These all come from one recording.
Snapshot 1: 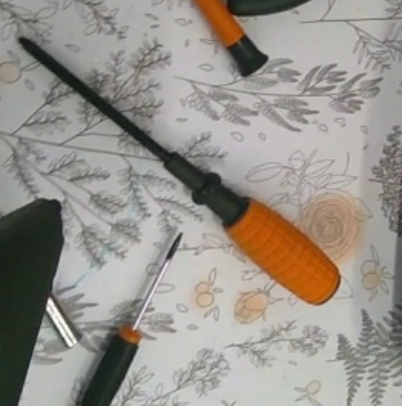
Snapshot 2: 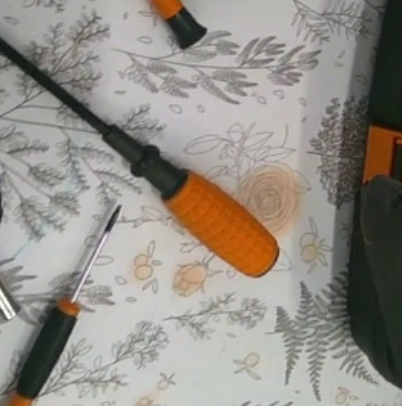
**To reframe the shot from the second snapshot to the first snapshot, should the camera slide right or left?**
Left

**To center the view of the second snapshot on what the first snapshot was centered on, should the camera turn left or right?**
Left

